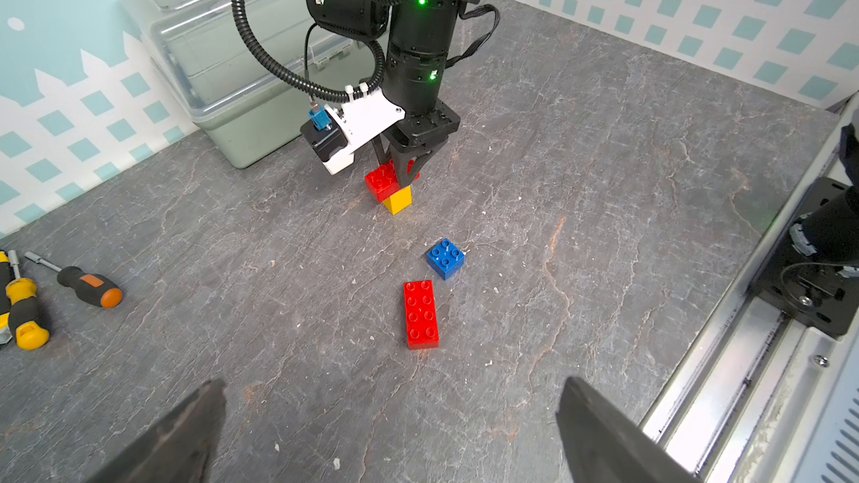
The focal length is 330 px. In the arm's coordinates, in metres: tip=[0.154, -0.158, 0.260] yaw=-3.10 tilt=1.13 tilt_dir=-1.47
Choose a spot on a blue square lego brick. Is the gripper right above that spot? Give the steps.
Blue square lego brick: pixel (447, 259)
Where the gripper would land: (427, 460)
Gap right in the picture ≈ 0.036 m
Gap up in the picture ≈ 0.173 m
Picture right, in the arm's axes = (cos(yaw), sin(yaw)) = (cos(-3.10), sin(-3.10)) = (-0.999, -0.042)
Picture up, in the arm's axes = (-sin(yaw), cos(yaw)) = (0.042, -0.999)
Move = gap right × picture right + gap up × picture up = 0.036 × (-0.999, -0.042) + 0.173 × (0.042, -0.999) = (-0.029, -0.174) m
Goal = tip + move = (0.154, -0.158) + (-0.029, -0.174) = (0.125, -0.332) m
Length of the move = √((-0.029)² + (-0.174)²) = 0.176 m
Lined up (within 0.02 m)? 0.176 ≥ 0.02, so no
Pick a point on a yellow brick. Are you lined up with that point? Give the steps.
Yellow brick: pixel (400, 199)
Where the gripper would land: (427, 460)
Gap right in the picture ≈ -0.014 m
Gap up in the picture ≈ 0.258 m
Picture right, in the arm's axes = (cos(yaw), sin(yaw)) = (cos(-3.10), sin(-3.10)) = (-0.999, -0.042)
Picture up, in the arm's axes = (-sin(yaw), cos(yaw)) = (0.042, -0.999)
Move = gap right × picture right + gap up × picture up = -0.014 × (-0.999, -0.042) + 0.258 × (0.042, -0.999) = (0.025, -0.257) m
Goal = tip + move = (0.154, -0.158) + (0.025, -0.257) = (0.179, -0.415) m
Length of the move = √(0.025² + (-0.257)²) = 0.258 m
Lined up (within 0.02 m)? 0.258 ≥ 0.02, so no
